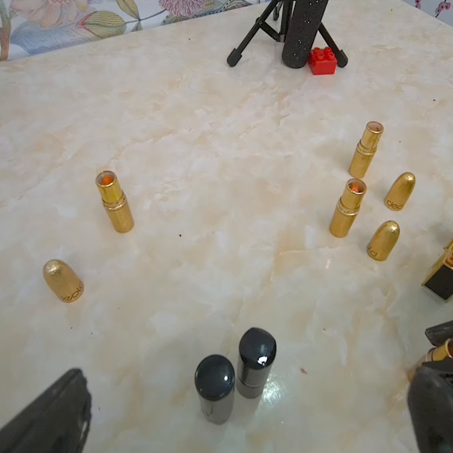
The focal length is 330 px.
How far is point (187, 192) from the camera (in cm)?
33.1
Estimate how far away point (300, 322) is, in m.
0.258
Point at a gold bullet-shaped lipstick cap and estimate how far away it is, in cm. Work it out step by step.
Location: (64, 281)
Opposite edges: (46, 262), (78, 298)
Apparent span = √((78 − 46)² + (298 − 262)²) = 48 px
Real span ≈ 3.8 cm
Distance from the camera = focal length × real span / apparent span = 330 × 3.8 / 48 = 26.1 cm
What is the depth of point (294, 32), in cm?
44.3
